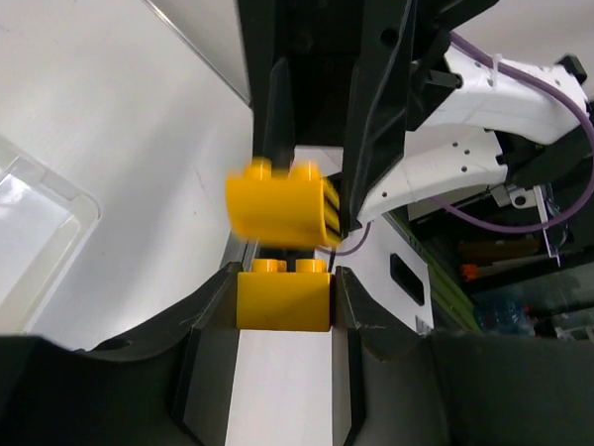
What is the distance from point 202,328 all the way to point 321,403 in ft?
1.727

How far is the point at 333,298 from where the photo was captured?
126 millimetres

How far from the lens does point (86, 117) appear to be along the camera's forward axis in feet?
1.445

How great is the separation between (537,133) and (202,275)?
40.9cm

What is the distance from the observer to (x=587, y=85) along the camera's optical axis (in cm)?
66.3

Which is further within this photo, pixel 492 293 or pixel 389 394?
pixel 492 293

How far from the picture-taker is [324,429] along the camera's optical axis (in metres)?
0.536

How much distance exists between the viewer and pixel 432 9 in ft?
0.802

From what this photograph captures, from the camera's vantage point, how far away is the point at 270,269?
5.27 inches

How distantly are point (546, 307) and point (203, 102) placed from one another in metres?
4.448

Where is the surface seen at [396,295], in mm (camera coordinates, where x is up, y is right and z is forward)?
(-164, 223, 870)

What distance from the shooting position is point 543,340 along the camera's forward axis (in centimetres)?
3.4

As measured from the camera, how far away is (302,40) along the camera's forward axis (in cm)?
19.2

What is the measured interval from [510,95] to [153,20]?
0.519 metres

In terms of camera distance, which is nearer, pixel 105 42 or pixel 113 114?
pixel 113 114

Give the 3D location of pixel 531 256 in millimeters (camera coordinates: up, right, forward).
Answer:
(-328, 2309, 3804)

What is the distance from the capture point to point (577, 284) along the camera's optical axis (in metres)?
3.723

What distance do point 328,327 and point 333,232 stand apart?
0.109ft

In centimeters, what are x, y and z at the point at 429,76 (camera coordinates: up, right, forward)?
(11.4, 10.3, 30.5)

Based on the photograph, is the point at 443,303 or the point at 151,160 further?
the point at 443,303

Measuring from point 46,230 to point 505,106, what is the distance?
441 mm

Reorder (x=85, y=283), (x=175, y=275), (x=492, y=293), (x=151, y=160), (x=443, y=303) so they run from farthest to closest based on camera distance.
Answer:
(x=492, y=293)
(x=443, y=303)
(x=151, y=160)
(x=175, y=275)
(x=85, y=283)

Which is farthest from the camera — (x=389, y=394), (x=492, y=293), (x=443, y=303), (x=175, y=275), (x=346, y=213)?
(x=492, y=293)
